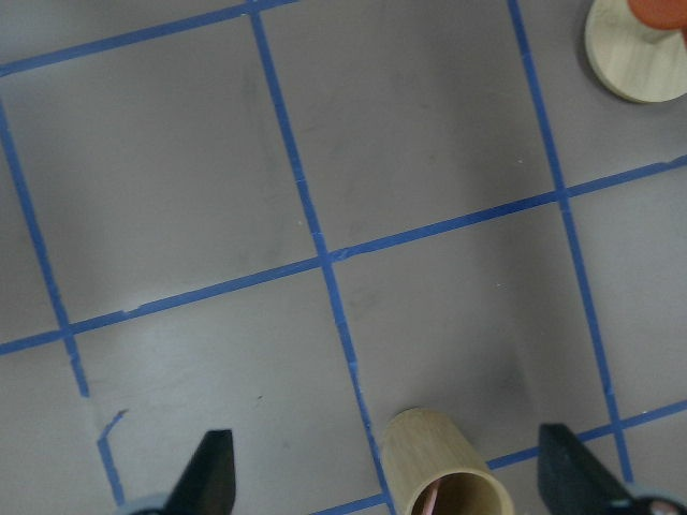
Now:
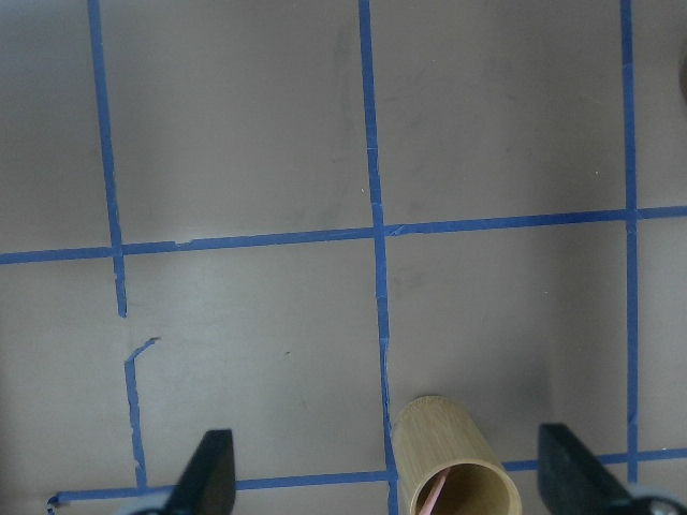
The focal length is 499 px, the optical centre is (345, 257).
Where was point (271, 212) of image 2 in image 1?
[214, 262]
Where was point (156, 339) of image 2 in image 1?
[124, 412]
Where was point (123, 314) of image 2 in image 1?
[86, 394]
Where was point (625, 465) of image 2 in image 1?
[611, 436]
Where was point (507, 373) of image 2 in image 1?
[478, 371]
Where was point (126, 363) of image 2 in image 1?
[98, 442]
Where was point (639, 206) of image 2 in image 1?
[567, 185]
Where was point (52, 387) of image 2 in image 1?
[27, 484]
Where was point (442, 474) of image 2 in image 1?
[433, 488]
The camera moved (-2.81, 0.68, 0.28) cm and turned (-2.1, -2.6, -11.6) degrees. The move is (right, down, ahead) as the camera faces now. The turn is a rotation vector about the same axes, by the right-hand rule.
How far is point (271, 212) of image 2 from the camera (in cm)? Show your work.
In image 1: (214, 262)
Lens distortion: small
Without the rotation = (214, 262) rotated by (2.1, 2.6, 11.6) degrees = (241, 220)
Disparity in x = 241 − 271 = -30 px
Pixels from centre = 241 − 345 = -104 px
Depth = (focal length × move right − pixels from centre × move ahead) ÷ disparity = (499 × (-2.81) − (-104) × 0.28) ÷ (-30) = (-1402.19 − (-29.12)) ÷ (-30) = -1373.07 ÷ (-30) = 45.8 cm
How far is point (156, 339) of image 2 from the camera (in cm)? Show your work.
In image 1: (124, 412)
Lens distortion: small
Without the rotation = (124, 412) rotated by (2.1, 2.6, 11.6) degrees = (128, 346)
Disparity in x = 128 − 156 = -28 px
Pixels from centre = 128 − 345 = -217 px
Depth = (focal length × move right − pixels from centre × move ahead) ÷ disparity = (499 × (-2.81) − (-217) × 0.28) ÷ (-28) = (-1402.19 − (-60.76)) ÷ (-28) = -1341.43 ÷ (-28) = 47.9 cm
